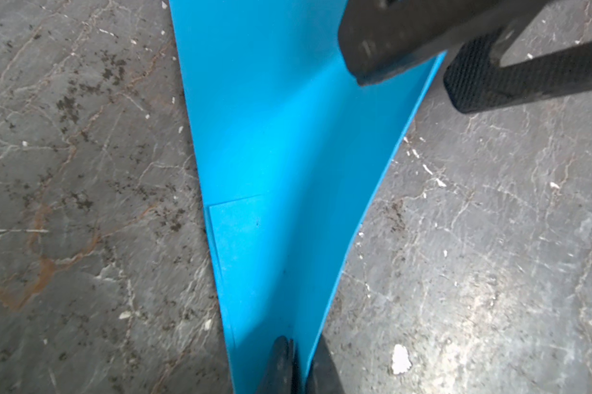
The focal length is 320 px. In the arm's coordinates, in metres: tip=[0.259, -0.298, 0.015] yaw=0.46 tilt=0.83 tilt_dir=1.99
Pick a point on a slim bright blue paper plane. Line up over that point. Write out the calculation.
Slim bright blue paper plane: at (297, 135)
Where the gripper would land: (296, 361)
Error right in the picture ≈ 0.002 m
Error up in the picture ≈ 0.066 m
Picture right, in the arm's axes = (cos(yaw), sin(yaw)) = (cos(0.46), sin(0.46)) = (0.896, 0.444)
Picture up, in the arm's axes = (-sin(yaw), cos(yaw)) = (-0.444, 0.896)
Move = error right × picture right + error up × picture up = 0.002 × (0.896, 0.444) + 0.066 × (-0.444, 0.896) = (-0.028, 0.060) m
Target = tip + move = (0.259, -0.298) + (-0.028, 0.060) = (0.231, -0.238) m
Length of the move = √((-0.028)² + 0.060²) = 0.066 m
Lined up to begin with (within 0.02 m)? 0.066 ≥ 0.02, so no
